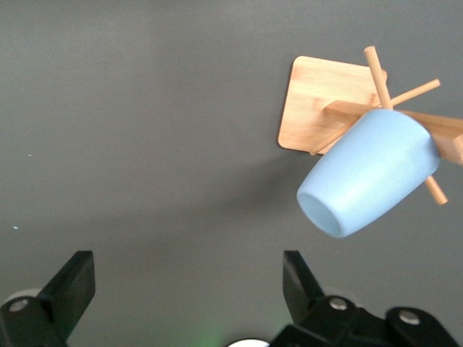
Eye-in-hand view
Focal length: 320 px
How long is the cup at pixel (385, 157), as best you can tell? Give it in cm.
12.2 cm

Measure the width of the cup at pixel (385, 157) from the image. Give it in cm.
7.1 cm

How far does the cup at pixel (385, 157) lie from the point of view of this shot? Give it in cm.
26.4 cm

